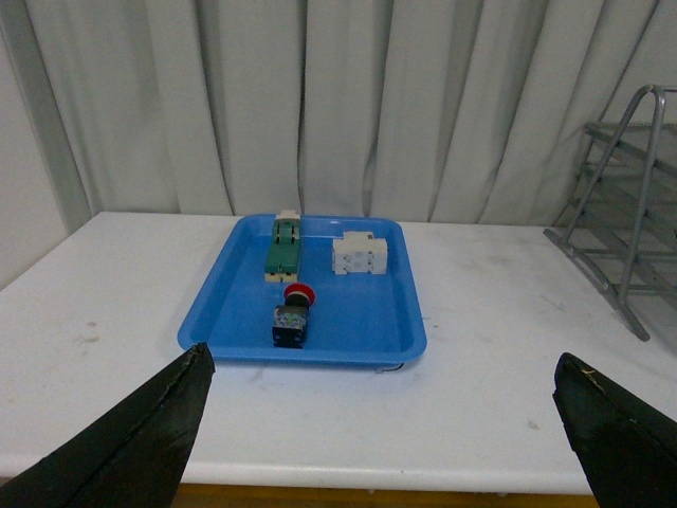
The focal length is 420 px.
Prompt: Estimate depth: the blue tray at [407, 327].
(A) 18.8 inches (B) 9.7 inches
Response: (A)

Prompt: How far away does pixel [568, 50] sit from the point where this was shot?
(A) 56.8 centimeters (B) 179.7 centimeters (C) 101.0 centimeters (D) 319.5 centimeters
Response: (A)

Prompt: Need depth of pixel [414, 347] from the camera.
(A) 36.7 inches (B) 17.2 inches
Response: (B)

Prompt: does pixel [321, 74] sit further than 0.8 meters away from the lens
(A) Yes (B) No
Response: (B)

